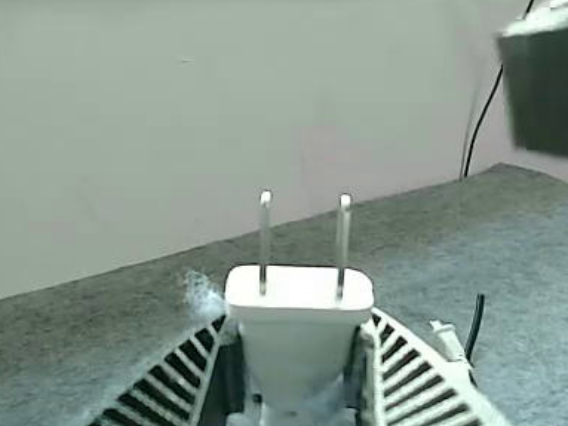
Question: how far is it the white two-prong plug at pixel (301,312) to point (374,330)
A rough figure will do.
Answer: 14 millimetres

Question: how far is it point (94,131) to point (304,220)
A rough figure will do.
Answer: 222 millimetres

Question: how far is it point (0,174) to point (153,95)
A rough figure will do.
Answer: 118 millimetres

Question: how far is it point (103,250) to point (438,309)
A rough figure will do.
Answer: 254 millimetres

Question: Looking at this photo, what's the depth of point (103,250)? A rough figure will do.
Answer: 513 millimetres

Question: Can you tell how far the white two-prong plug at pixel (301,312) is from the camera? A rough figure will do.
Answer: 119 millimetres

